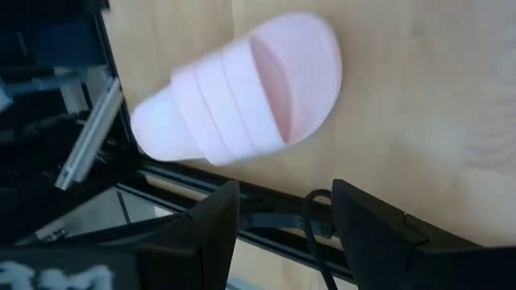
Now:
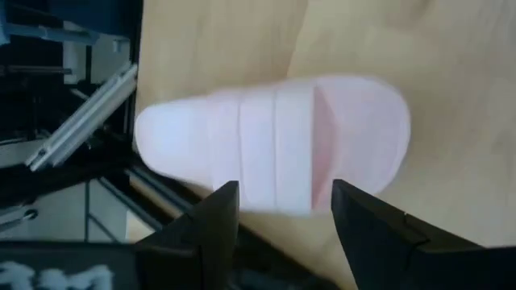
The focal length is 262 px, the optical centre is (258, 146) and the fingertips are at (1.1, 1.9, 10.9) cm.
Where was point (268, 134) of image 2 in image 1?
[227, 91]
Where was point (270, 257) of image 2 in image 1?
[274, 200]
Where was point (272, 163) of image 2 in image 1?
[239, 114]
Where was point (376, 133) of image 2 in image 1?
[312, 58]
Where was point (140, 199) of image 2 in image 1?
[160, 192]
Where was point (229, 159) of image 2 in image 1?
[204, 123]
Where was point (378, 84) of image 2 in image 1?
[301, 15]
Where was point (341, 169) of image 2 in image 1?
[297, 101]
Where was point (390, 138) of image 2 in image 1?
[323, 59]
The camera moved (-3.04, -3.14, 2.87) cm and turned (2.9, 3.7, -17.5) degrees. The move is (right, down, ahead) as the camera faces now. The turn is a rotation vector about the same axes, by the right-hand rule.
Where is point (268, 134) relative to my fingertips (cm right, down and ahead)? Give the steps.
Match in image 1: (227, 91)
Lens distortion: small
With the camera's turn undone = (227, 91) rotated by (-2.9, -3.7, 17.5) degrees = (226, 95)
Disparity in x = 226 - 268 = -42 px
Pixels from centre = 226 - 258 = -32 px
Depth = (focal length × move right - pixels from centre × move ahead) / disparity = (262 × (-3.04) - (-32) × 2.87) / (-42) = (-796.48 - (-91.84)) / (-42) = -704.64 / (-42) = 16.8 cm
Right of the camera = (x - centre x) × depth / focal length = (268 - 258) × 16.8 / 262 = 0.6 cm
Down from the camera = (y - centre y) × depth / focal length = (134 - 146) × 16.8 / 262 = -0.8 cm
Offset = (right, down, depth) - fingertips = (0.6, -0.8, 16.8) - (1.1, 1.9, 10.9) = (-0.5, -2.7, 5.9) cm
Between the fingers? no
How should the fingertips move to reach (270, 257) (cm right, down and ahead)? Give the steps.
Match in image 1: (274, 200)
Lens distortion: small
With the camera's turn undone = (274, 200) rotated by (-2.9, -3.7, 17.5) degrees = (238, 214)
Disparity in y = 214 - 257 = -43 px
Pixels from centre = 214 - 146 = 68 px
Depth = (focal length × move down - pixels from centre × move ahead) / disparity = (262 × (-3.14) - 68 × 2.87) / (-43) = (-822.68 - 195.16) / (-43) = -1017.84 / (-43) = 23.7 cm
Right of the camera = (x - centre x) × depth / focal length = (270 - 258) × 23.7 / 262 = 1.1 cm
Down from the camera = (y - centre y) × depth / focal length = (257 - 146) × 23.7 / 262 = 10.0 cm
Offset = (right, down, depth) - fingertips = (1.1, 10.0, 23.7) - (1.1, 1.9, 10.9) = (0.0, 8.1, 12.8) cm
Between the fingers? no
